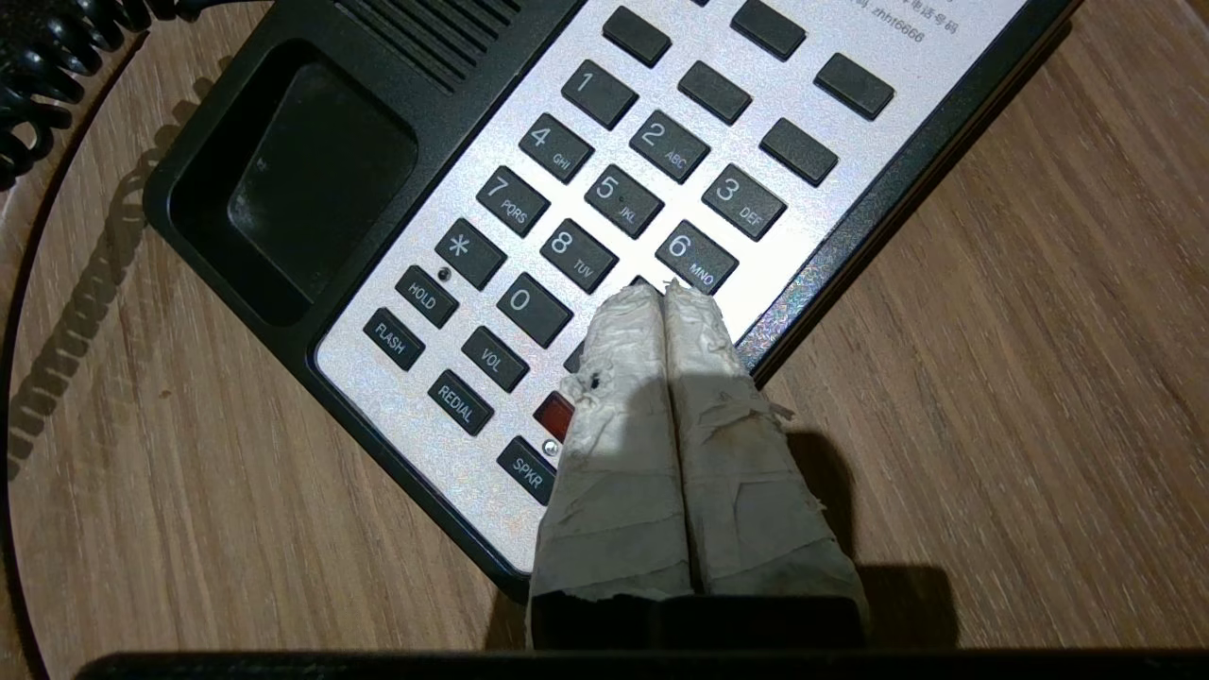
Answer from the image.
Query: Assuming the axes x right, y forward, z up, what is the location of the keys in cm relative to the camera?
Result: [0.0, 13.3, 3.0]
Query: I need the 3D location of the red key in the camera's coordinate frame (x right, y forward, z up). What is it in cm?
Result: [-1.1, 13.3, -1.6]
